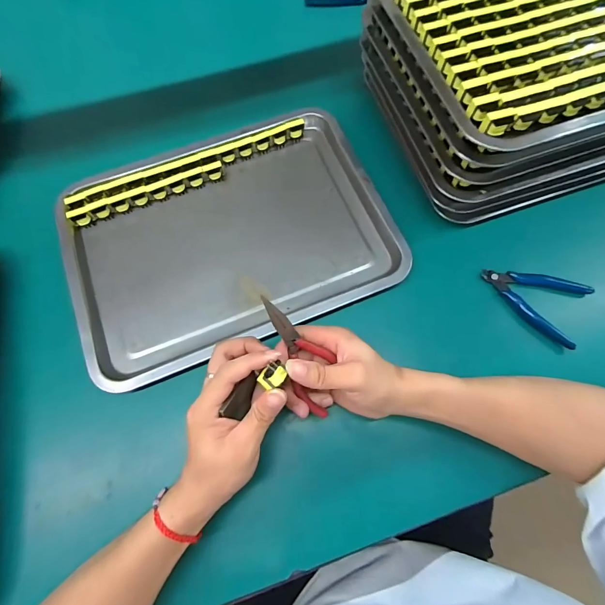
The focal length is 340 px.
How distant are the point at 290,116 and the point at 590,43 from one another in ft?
1.070

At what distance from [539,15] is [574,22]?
1.40 inches

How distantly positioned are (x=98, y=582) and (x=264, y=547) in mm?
133

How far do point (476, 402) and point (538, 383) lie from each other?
5.8 cm

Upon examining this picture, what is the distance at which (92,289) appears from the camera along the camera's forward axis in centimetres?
40.1

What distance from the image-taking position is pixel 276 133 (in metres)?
0.453

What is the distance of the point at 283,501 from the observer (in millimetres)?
330

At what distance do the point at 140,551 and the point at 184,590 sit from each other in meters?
0.056

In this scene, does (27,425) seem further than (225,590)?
Yes

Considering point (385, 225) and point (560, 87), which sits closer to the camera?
point (560, 87)

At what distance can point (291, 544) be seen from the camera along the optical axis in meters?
0.316

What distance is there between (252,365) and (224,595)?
203mm

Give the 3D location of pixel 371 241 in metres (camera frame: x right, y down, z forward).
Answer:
(0.085, -0.076, 0.419)

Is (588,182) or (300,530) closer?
(300,530)

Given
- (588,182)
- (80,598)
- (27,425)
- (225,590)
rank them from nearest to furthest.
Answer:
(80,598) < (225,590) < (27,425) < (588,182)

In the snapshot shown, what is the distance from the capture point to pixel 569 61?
31.7cm

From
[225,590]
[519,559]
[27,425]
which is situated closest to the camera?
[225,590]

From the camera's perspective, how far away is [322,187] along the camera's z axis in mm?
451

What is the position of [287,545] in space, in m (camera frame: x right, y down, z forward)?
(-0.014, 0.225, 0.315)

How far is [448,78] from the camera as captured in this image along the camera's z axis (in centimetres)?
32.2

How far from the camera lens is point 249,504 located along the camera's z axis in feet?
1.065

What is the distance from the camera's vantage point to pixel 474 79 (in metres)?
0.309

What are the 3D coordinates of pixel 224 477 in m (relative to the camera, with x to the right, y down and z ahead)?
(-0.062, 0.140, 0.270)
